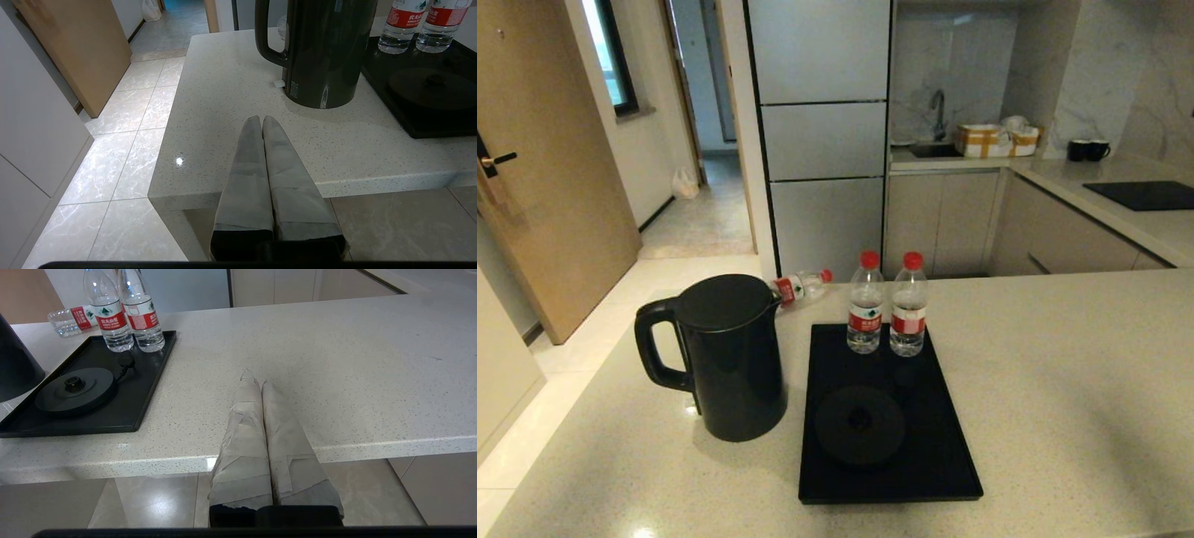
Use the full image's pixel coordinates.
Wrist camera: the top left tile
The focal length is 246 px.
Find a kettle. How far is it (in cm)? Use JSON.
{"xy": [323, 52], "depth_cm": 37.9}
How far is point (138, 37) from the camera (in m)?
3.41
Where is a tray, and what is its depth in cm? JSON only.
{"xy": [417, 126], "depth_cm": 37.5}
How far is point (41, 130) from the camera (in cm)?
130.6
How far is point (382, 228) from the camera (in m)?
1.14
